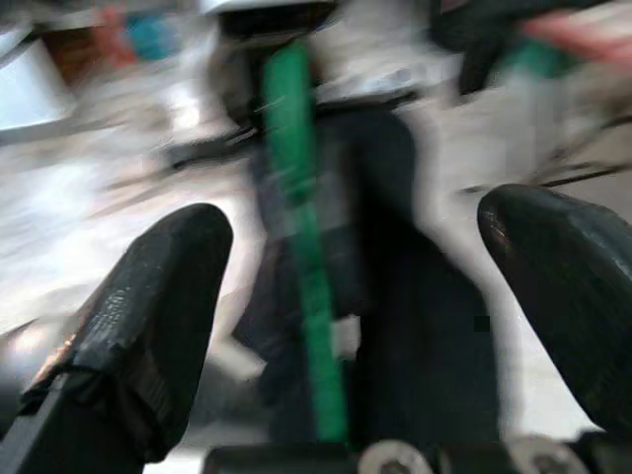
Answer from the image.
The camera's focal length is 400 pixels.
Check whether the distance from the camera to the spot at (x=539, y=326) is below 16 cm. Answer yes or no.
Yes.

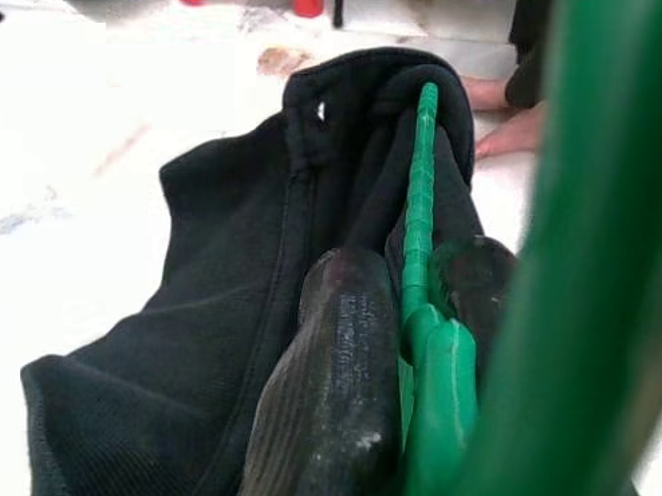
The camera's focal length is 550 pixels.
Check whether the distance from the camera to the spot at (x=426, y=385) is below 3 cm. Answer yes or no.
No.

